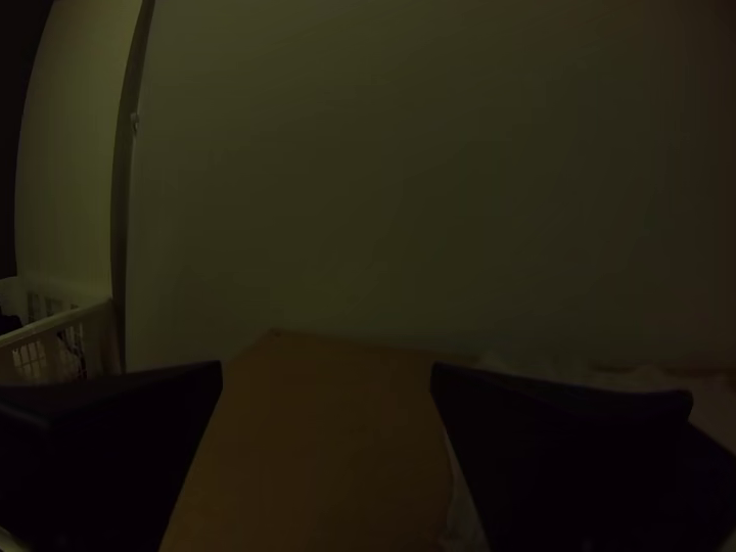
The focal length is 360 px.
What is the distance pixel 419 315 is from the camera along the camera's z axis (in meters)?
0.592

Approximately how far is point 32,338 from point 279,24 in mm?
750

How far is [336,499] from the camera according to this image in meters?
0.223

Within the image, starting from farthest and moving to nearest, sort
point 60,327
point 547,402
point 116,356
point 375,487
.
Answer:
1. point 116,356
2. point 60,327
3. point 375,487
4. point 547,402

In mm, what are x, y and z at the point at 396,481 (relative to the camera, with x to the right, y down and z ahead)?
(27, 164, 248)

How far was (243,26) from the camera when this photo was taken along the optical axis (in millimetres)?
529

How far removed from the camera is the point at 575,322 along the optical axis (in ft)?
1.839

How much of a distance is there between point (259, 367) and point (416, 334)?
0.905ft

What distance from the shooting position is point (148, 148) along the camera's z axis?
594 mm

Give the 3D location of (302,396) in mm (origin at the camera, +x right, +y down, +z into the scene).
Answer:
(-72, 135, 377)

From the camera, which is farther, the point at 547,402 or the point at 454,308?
the point at 454,308

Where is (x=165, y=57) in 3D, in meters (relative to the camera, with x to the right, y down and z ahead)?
(-0.415, -0.474, 0.554)

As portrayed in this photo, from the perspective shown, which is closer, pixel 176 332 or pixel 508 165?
pixel 508 165

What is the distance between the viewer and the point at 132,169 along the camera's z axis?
1.986ft

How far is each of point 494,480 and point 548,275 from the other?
1.850 feet

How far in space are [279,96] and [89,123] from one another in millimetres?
507

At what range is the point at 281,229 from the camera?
0.591 m

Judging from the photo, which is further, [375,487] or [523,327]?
[523,327]

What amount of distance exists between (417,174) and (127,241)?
0.611 metres

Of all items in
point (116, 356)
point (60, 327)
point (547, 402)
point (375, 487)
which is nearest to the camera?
point (547, 402)

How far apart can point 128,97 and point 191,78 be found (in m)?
0.182

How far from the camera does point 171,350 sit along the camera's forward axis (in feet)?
2.182

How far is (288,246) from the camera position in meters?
0.595
